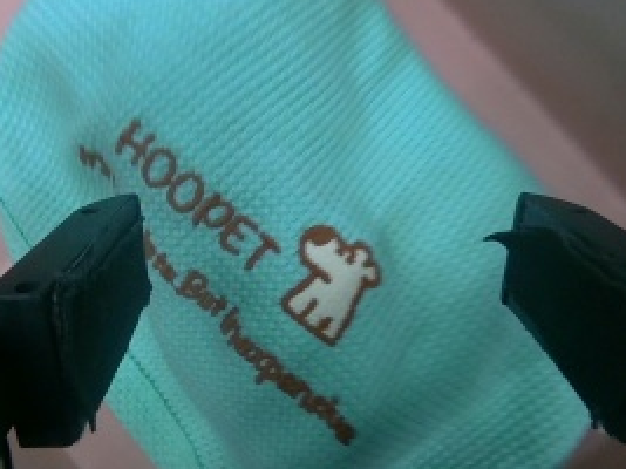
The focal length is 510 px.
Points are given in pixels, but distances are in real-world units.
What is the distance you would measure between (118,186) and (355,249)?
58 millimetres

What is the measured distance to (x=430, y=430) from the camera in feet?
0.396

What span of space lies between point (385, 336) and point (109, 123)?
80 mm

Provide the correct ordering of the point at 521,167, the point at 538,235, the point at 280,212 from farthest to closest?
the point at 521,167 > the point at 280,212 > the point at 538,235

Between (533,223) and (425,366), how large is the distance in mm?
43

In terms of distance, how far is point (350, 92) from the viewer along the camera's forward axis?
0.401 feet

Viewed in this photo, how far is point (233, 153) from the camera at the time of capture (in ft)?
0.368

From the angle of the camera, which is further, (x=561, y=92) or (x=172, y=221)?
(x=561, y=92)

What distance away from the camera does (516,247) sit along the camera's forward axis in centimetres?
10.0

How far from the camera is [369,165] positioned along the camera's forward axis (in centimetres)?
12.1

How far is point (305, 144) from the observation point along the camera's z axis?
11.5cm

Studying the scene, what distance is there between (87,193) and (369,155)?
7.2cm

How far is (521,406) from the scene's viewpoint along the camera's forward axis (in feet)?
0.389

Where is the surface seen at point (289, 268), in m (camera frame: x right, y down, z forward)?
(-0.005, 0.008, 0.114)

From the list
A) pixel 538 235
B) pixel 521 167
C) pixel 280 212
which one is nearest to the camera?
pixel 538 235

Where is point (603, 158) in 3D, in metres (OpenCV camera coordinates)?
(0.081, -0.021, 0.145)

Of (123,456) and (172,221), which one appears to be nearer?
(172,221)

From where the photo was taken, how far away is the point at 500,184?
12.8 cm

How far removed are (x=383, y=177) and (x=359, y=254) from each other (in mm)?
20

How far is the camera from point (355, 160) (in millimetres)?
120

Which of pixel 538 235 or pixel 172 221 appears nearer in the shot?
pixel 538 235

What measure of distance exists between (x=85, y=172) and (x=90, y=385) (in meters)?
0.068

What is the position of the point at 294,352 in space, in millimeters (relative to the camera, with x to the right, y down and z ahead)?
(-4, 27, 116)
